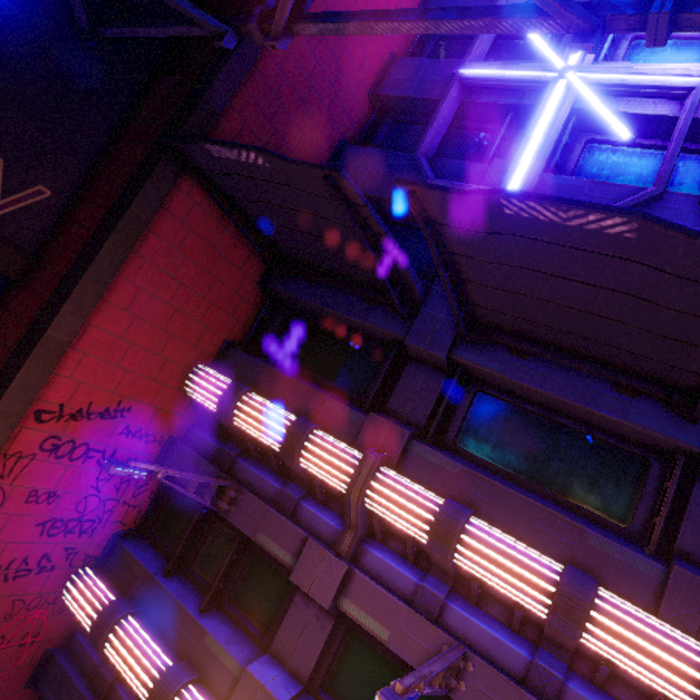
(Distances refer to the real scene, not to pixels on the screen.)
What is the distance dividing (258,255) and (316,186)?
468 centimetres

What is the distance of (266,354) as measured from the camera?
38.9 feet

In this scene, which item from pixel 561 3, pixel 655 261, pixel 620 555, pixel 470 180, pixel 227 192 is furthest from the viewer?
pixel 470 180

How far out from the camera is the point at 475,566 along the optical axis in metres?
7.70

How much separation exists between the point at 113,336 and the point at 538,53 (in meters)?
11.4

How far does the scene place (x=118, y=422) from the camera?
10.1 metres

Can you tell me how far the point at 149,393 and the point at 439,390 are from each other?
5.97 metres

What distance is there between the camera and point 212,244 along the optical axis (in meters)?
10.3

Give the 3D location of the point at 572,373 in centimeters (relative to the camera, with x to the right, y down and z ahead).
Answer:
(374, 34, 844)

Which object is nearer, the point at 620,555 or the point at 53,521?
the point at 620,555

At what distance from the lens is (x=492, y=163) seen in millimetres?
10266

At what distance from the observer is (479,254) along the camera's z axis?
22.4 ft

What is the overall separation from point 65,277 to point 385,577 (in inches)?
296

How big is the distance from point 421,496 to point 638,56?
10.8m

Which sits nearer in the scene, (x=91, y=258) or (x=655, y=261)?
(x=655, y=261)

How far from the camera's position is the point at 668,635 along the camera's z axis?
6581mm

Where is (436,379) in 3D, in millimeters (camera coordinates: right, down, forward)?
(1693, 518, 9814)

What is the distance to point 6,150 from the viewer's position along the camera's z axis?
27.5 ft

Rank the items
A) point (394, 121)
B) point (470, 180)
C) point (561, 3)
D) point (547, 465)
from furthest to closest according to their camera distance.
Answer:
point (394, 121) → point (470, 180) → point (547, 465) → point (561, 3)

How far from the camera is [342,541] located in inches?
360

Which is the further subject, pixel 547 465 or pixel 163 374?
pixel 163 374

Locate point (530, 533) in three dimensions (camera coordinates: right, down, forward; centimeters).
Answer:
(277, 276, 797)

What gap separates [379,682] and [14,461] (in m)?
7.18
